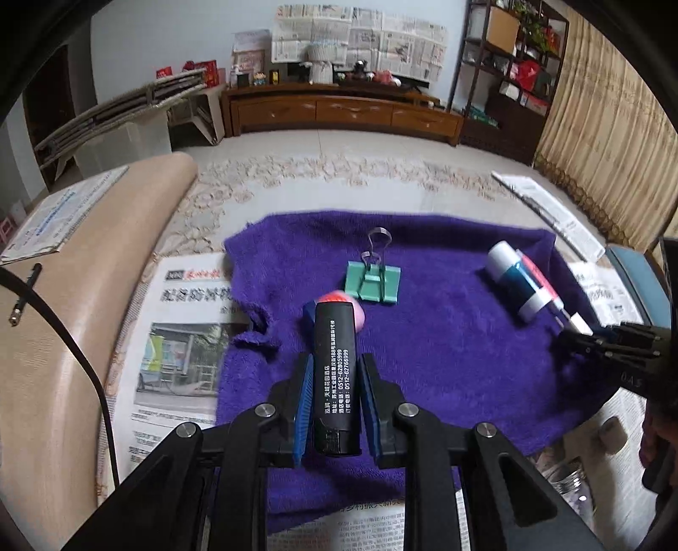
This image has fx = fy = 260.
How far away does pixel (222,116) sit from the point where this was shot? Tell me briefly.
Looks like 1429 millimetres.
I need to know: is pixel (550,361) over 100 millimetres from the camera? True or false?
True.
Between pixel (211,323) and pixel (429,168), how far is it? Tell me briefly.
Roughly 409 millimetres.
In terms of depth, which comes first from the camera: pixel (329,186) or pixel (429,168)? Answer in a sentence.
That's pixel (329,186).
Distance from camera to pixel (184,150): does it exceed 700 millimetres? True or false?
True.
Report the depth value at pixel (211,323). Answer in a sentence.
That's 186 millimetres.
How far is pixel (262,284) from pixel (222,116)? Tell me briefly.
About 1951 millimetres.
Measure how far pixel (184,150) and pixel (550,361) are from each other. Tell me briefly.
Looks like 2138 millimetres.
